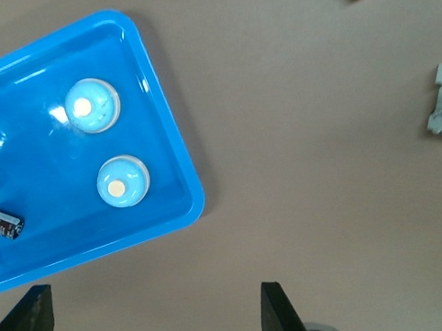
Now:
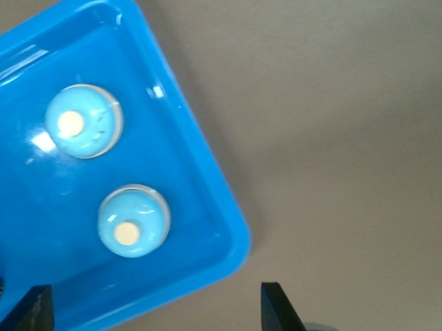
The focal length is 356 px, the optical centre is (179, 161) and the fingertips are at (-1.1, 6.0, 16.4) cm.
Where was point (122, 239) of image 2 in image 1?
[113, 192]
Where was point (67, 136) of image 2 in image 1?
[79, 115]
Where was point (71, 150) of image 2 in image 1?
[82, 126]
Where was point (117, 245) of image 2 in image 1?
[109, 196]
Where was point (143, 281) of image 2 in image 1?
[127, 226]
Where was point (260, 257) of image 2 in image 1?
[214, 216]
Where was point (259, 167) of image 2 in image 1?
[218, 150]
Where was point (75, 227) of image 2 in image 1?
[79, 183]
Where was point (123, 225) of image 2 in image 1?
[115, 182]
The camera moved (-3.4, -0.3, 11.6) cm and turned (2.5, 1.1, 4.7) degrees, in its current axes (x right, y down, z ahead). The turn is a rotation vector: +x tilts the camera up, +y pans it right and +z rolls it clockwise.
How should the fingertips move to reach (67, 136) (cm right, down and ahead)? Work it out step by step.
In image 1: (79, 115)
Lens distortion: small
Without the rotation = (79, 115) rotated by (-2.5, -1.1, -4.7) degrees = (69, 139)
Parallax in y = 139 - 136 = 3 px, too small to triangulate
Estimated depth ~ 28.1 cm
Right of the camera = (x - centre x) * depth / focal length = (67 - 179) * 28.1 / 356 = -8.8 cm
Down from the camera = (y - centre y) * depth / focal length = (136 - 161) * 28.1 / 356 = -2.0 cm
From the fingertips = (right, down, depth) - fingertips = (-8.8, -2.0, 28.1) - (-1.1, 6.0, 16.4) = (-7.7, -8.0, 11.7) cm
If I closed now, would that point be between the fingertips? no
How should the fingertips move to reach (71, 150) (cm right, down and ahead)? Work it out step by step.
In image 1: (82, 126)
Lens distortion: small
Without the rotation = (82, 126) rotated by (-2.5, -1.1, -4.7) degrees = (73, 150)
Parallax in x = 73 - 71 = 2 px, too small to triangulate
Estimated depth ~ 29.2 cm
Right of the camera = (x - centre x) * depth / focal length = (71 - 179) * 29.2 / 356 = -8.9 cm
Down from the camera = (y - centre y) * depth / focal length = (150 - 161) * 29.2 / 356 = -0.9 cm
From the fingertips = (right, down, depth) - fingertips = (-8.9, -0.9, 29.2) - (-1.1, 6.0, 16.4) = (-7.8, -6.9, 12.8) cm
If I closed now, would that point be between the fingertips? no
